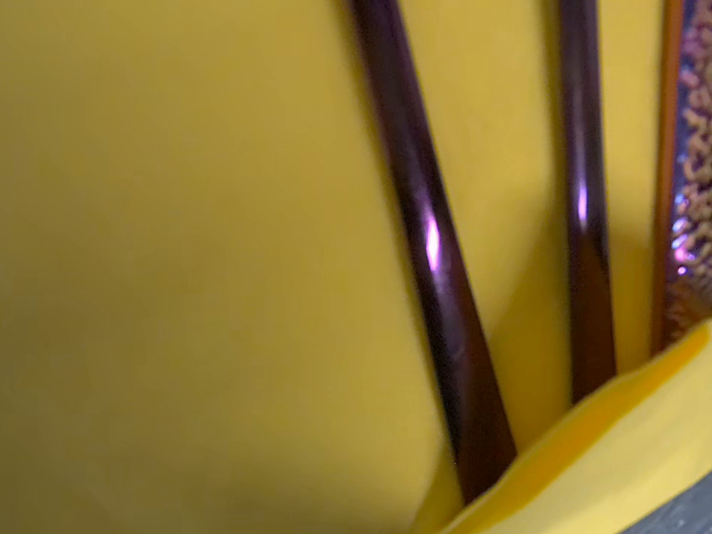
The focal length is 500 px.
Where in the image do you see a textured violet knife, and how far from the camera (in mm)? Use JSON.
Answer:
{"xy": [709, 121], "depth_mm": 62}

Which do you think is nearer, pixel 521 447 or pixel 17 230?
pixel 17 230

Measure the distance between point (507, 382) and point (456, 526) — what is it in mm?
24

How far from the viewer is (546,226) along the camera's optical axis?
2.58 inches

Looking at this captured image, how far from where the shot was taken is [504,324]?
69mm

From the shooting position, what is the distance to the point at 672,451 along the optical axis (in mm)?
79

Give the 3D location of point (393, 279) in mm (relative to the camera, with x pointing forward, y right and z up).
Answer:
(64, 5, -2)

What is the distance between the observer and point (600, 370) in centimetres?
7.3

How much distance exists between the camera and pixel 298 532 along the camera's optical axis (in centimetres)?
7.4

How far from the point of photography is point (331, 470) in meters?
0.071

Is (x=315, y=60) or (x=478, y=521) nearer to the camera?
(x=315, y=60)

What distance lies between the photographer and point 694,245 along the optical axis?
0.225 feet

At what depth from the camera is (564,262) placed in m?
0.068

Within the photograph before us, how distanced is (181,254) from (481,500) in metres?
0.054

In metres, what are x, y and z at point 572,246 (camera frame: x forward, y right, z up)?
(0.067, 0.031, 0.003)

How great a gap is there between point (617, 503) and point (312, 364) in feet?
0.205
